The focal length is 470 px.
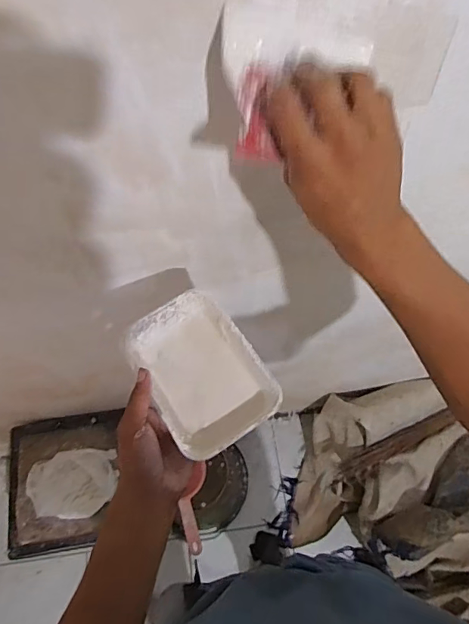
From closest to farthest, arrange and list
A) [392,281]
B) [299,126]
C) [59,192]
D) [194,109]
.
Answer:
[299,126], [392,281], [194,109], [59,192]

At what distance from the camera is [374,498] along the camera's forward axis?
116.4cm

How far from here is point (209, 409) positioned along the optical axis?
51.3 centimetres

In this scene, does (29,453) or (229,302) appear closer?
(229,302)

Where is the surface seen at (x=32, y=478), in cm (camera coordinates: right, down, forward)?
(-41.6, 34.4, 96.6)

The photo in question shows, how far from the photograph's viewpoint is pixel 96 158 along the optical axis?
0.440 metres

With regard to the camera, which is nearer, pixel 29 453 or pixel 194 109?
pixel 194 109

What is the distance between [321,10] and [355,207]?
0.494 ft

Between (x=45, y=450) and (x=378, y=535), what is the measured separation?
2.666 ft

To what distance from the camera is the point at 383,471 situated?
1.171 m

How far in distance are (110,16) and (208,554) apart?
4.308ft

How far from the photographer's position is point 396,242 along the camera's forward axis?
0.349 meters

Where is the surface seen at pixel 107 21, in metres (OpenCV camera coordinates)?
(-0.091, -0.207, 0.334)

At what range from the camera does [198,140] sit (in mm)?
444

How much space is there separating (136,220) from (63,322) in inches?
10.46

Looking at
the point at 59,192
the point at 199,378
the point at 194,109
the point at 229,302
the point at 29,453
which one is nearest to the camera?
the point at 194,109

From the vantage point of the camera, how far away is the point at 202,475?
110.0 cm

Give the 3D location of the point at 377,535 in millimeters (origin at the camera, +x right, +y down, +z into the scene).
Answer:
(344, 539, 1128)

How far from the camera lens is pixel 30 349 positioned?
0.755 m

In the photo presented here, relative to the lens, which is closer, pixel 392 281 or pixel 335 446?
pixel 392 281

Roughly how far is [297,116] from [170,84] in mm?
132

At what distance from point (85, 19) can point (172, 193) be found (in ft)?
0.637

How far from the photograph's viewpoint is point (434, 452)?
1.152 m
